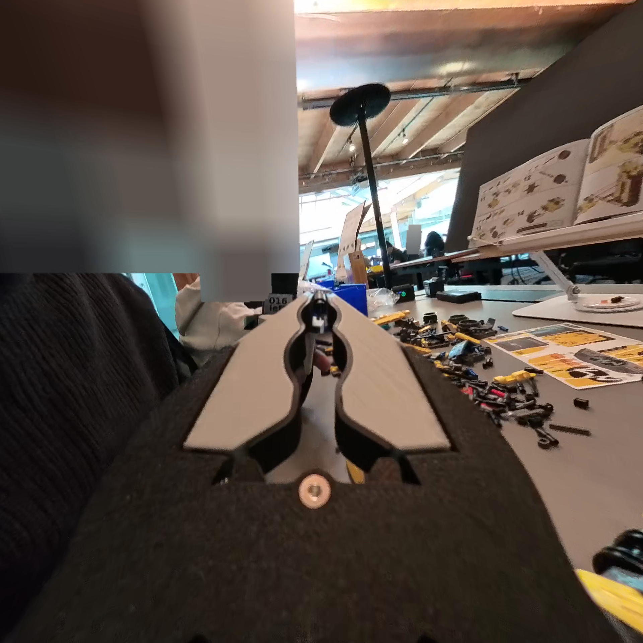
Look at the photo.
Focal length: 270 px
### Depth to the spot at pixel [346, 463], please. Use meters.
Roughly 0.229 meters.

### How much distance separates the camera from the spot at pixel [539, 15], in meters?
Roughly 2.645 meters.

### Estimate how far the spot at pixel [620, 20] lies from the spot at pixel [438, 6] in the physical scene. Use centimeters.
Roughly 298.7 centimeters.

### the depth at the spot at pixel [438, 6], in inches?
Roughly 88.8 inches.

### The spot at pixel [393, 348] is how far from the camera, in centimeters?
Roughly 9.5 centimeters.

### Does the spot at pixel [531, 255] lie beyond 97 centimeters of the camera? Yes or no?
No.

